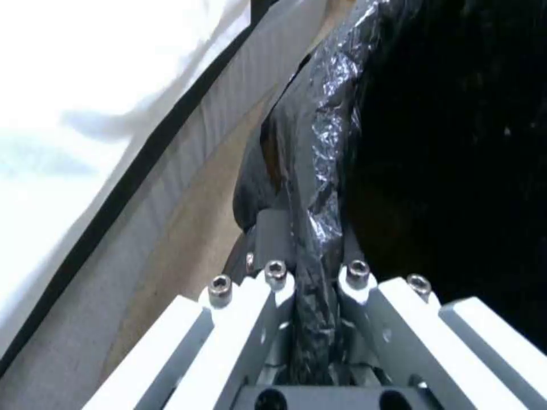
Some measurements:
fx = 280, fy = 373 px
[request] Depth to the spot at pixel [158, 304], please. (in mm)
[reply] Around 545mm
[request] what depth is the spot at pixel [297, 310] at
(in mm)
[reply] Around 93mm
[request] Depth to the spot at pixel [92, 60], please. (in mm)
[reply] Around 228mm
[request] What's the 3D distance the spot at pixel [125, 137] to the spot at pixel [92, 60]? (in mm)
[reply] Around 56mm
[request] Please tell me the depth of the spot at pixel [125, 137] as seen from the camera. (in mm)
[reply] Around 266mm
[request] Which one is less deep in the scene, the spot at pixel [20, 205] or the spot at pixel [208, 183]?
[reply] The spot at pixel [20, 205]
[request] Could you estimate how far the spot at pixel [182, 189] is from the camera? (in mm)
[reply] Around 670mm
